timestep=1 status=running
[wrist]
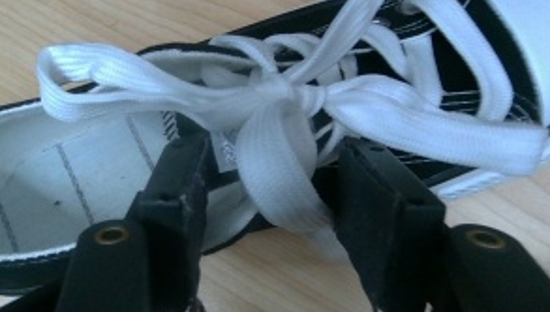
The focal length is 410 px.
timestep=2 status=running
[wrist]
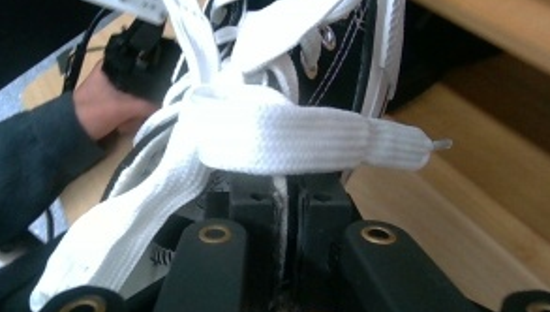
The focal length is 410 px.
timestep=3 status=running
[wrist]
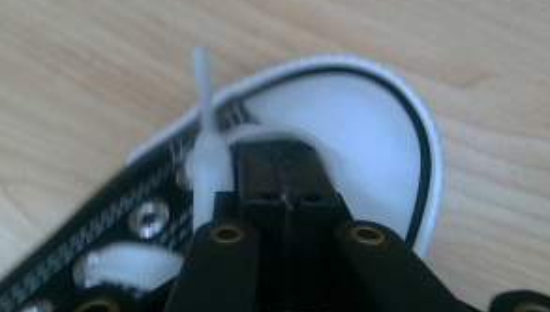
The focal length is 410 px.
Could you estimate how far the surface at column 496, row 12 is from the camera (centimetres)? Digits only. 18.9
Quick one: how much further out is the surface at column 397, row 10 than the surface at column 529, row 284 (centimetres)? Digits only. 2.5
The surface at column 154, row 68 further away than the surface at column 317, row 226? yep
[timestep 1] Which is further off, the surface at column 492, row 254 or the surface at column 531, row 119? surface at column 531, row 119
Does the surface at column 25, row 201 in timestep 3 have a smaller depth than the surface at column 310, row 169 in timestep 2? nope
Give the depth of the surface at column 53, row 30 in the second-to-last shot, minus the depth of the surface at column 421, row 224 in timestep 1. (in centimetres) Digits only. 100.7
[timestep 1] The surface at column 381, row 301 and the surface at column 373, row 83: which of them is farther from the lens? surface at column 373, row 83
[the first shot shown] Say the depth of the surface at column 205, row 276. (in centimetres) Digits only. 16.0
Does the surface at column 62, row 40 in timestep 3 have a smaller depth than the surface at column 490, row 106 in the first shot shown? nope
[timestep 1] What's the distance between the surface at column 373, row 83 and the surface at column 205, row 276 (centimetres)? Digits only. 9.9
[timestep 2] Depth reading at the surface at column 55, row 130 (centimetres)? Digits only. 38.7
